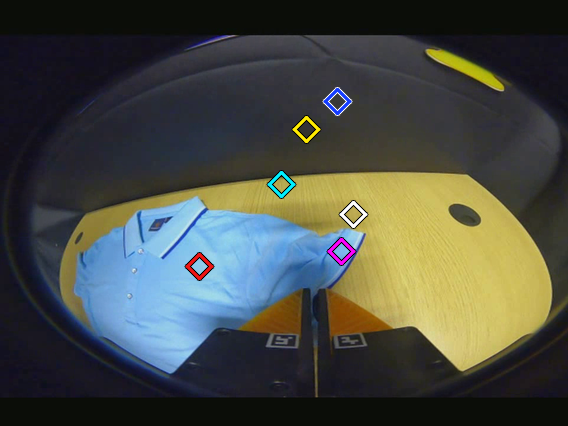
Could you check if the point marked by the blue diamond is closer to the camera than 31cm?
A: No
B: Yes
B

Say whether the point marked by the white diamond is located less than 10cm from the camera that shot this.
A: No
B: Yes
A

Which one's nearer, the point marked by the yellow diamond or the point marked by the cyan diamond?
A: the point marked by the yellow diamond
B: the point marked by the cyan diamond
A

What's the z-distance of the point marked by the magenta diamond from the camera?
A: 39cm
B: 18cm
B

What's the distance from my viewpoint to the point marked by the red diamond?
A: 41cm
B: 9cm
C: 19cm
C

